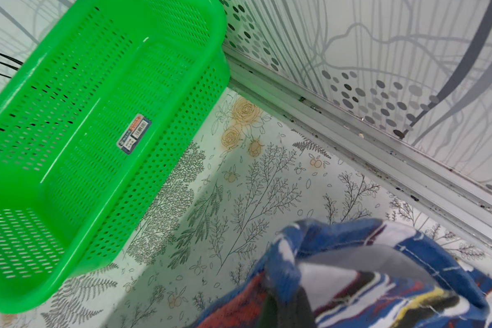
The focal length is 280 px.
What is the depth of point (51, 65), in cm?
39.5
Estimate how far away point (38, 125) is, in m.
0.404
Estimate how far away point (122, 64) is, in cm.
45.8
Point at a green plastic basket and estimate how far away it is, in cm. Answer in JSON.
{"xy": [53, 179], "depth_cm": 42.4}
